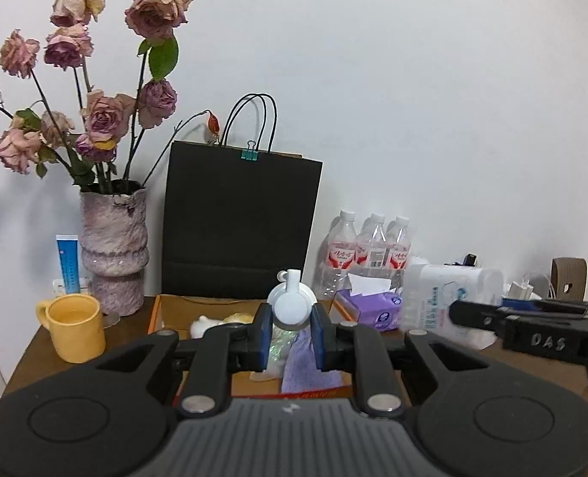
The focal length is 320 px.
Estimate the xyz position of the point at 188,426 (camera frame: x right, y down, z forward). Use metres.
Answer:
(-0.020, 0.036, 0.051)

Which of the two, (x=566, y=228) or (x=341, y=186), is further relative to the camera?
(x=566, y=228)

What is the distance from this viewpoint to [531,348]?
0.133 m

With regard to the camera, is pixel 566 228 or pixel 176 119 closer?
pixel 176 119

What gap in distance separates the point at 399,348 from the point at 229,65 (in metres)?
0.598

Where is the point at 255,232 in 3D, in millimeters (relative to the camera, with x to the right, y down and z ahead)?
(-65, -9, 537)

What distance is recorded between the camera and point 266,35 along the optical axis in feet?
1.751

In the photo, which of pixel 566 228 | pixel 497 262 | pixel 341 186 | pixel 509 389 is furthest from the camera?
pixel 566 228

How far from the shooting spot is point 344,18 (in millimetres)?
556

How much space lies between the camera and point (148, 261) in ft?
1.818

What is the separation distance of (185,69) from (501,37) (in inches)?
34.88

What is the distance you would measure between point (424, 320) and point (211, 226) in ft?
1.233

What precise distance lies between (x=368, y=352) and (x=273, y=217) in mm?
462

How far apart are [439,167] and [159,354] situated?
2.616 feet

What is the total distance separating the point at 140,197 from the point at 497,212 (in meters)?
0.958

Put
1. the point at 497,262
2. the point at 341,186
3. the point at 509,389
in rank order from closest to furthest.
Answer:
the point at 509,389 < the point at 341,186 < the point at 497,262

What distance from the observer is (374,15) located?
0.567 metres

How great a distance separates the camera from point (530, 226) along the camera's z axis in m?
0.918

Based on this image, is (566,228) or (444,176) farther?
(566,228)

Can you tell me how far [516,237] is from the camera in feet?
2.989

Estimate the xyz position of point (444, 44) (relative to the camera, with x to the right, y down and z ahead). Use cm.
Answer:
(38.1, -48.7, 62.7)

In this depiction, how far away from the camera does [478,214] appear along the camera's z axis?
0.820 m

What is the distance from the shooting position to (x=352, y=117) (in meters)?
0.636
